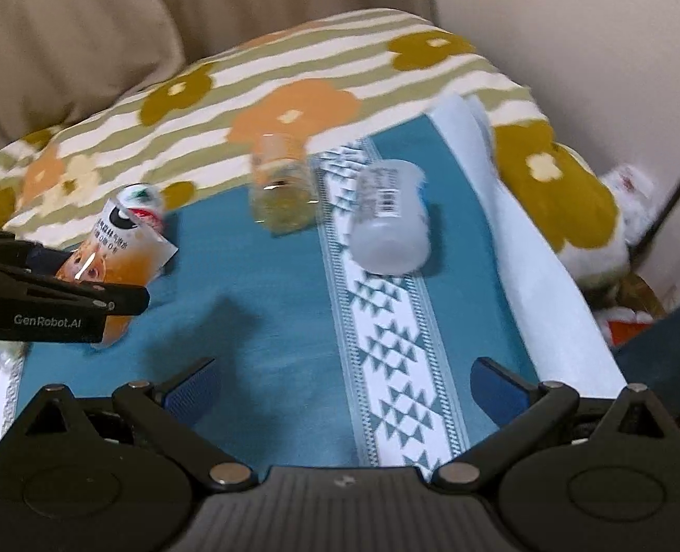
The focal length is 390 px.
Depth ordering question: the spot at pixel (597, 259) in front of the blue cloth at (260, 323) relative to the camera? No.
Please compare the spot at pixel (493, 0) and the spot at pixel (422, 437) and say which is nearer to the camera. The nearer one is the spot at pixel (422, 437).
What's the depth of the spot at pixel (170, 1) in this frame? About 98.1 centimetres from the camera.
